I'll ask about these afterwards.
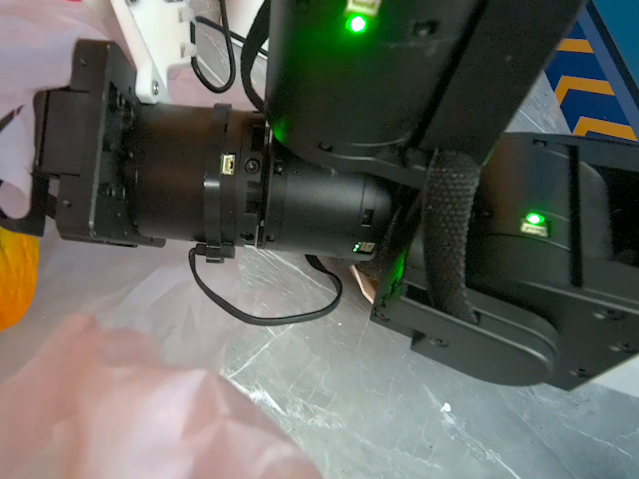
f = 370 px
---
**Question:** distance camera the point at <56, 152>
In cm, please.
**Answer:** 10.2

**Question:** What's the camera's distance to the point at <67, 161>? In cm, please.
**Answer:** 10.2

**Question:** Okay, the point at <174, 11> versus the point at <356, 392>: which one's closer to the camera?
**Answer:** point at <174, 11>

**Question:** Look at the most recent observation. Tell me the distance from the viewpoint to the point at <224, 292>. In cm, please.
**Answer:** 27.1

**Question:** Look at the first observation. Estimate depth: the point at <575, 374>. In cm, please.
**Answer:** 14.2

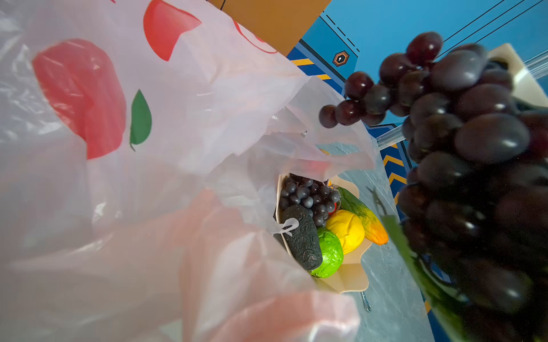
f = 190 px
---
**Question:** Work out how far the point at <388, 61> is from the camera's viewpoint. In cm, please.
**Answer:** 11.5

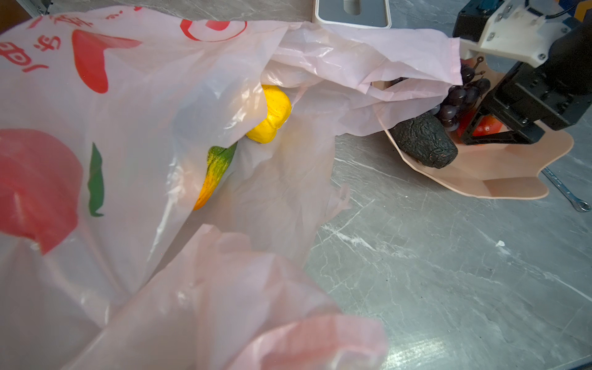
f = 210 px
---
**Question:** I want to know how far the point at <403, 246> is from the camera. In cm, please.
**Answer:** 26.2

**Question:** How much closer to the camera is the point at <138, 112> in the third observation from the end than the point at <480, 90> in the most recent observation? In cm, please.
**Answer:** 14.2

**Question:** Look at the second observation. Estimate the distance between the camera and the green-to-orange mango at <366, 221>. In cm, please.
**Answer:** 37.0

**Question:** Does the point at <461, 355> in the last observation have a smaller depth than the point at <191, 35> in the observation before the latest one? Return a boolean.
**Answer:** False

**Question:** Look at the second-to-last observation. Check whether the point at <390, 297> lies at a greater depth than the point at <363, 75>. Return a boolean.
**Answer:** True

